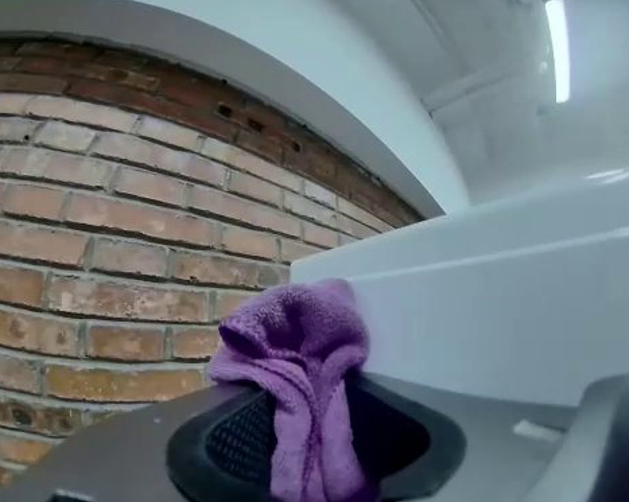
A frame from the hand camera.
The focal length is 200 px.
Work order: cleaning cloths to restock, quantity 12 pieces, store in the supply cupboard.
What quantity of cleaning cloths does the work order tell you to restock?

12 pieces

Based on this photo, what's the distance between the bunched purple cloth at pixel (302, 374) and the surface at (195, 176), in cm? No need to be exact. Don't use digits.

Thirty-seven centimetres.

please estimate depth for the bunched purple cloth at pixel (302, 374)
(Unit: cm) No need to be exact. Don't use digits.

Eight centimetres.

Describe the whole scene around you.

A bunched purple cloth is at the dark gripper in front of you, with a smooth white surface to the right. A brick wall fills the left side, and a pale ceiling with a lit strip light is overhead.

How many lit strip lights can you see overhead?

There is one lit strip light.

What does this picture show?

It shows a purple cloth bunched up at a dark gripper, beside a white surface and a brick wall.

